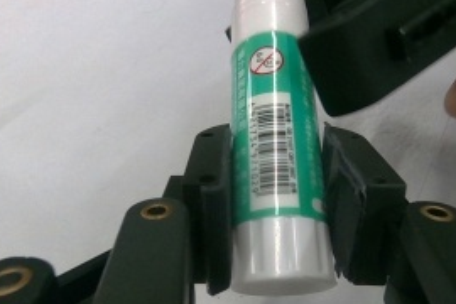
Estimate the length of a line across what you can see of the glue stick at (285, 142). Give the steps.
True size ≈ 2.2 cm
Endpoints: (233, 142), (318, 142)
Apparent size = 318 - 233 = 85 px
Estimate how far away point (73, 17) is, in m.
0.287
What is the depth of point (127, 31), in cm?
27.9
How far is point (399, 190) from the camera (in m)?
0.074
